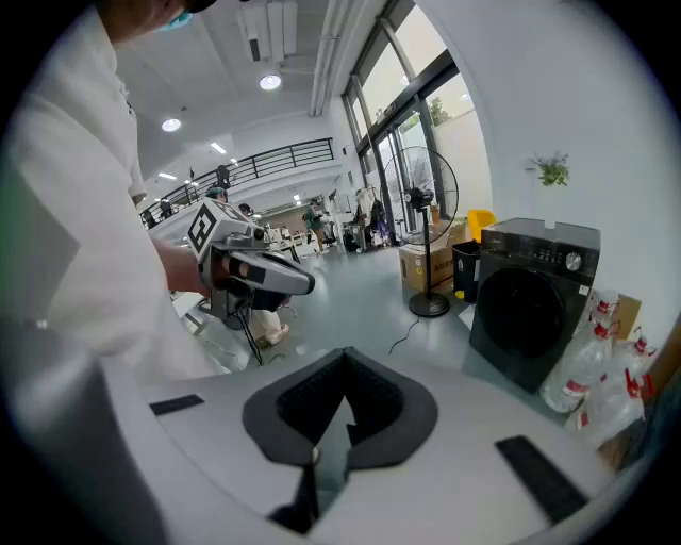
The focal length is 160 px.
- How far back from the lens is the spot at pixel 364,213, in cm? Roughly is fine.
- Roughly 382 cm
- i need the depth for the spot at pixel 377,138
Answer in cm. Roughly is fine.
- Roughly 290 cm
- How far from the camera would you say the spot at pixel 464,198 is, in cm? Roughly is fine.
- Roughly 157 cm
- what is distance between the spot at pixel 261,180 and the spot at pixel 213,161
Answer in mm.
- Roughly 2049 mm
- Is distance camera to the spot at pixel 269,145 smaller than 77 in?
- No
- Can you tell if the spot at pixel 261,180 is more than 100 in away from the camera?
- Yes
